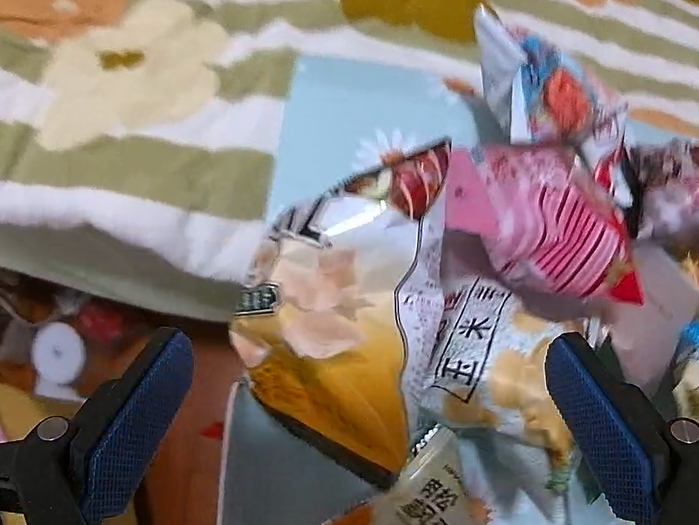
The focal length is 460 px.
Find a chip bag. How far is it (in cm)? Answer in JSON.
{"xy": [340, 309], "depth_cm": 15.9}
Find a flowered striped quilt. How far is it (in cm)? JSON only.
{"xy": [84, 40], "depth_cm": 49.1}
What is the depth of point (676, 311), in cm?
23.8
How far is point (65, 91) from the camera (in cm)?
44.4
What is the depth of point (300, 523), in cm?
19.1
